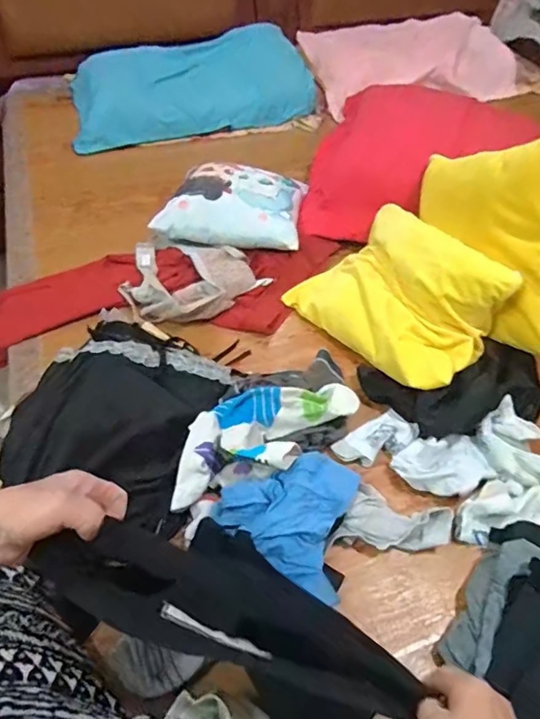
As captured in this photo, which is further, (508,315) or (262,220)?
(262,220)

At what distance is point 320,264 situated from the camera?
100.2 centimetres

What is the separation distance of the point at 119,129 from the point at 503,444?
1187mm

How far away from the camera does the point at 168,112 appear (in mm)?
1322

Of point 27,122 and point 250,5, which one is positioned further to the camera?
point 250,5

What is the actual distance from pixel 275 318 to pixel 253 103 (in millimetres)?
778

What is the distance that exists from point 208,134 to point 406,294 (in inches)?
32.99

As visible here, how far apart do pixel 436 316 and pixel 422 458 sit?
260mm

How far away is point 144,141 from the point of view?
1.308m

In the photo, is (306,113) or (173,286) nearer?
(173,286)

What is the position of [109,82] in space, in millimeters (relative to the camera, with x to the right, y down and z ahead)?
(-421, -726, 1277)

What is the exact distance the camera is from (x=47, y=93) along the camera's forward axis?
1420 mm

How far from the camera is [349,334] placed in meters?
0.843

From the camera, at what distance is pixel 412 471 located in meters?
0.705

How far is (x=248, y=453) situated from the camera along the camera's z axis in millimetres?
658

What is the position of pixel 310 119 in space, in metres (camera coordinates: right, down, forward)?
(0.117, -0.689, 1.399)

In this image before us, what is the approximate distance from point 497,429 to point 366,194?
2.045 ft

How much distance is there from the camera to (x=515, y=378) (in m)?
0.777

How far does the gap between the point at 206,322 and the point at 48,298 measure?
0.328 metres

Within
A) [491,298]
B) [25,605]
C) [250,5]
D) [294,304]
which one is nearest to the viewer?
[25,605]

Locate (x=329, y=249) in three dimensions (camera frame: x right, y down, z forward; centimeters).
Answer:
(12.6, -23.2, 102.4)

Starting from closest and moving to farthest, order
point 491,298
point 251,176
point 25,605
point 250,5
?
point 25,605
point 491,298
point 251,176
point 250,5

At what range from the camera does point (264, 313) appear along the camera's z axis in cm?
92.5
